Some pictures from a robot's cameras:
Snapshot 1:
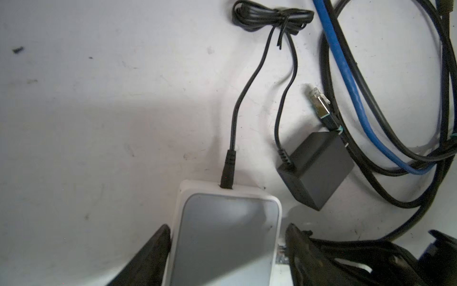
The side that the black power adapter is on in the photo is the right.
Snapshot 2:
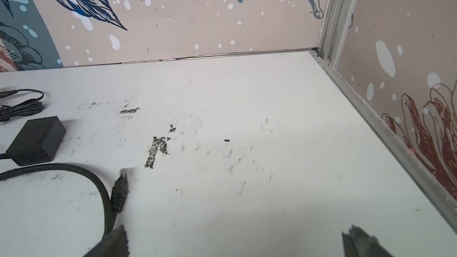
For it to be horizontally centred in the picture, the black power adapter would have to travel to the right.
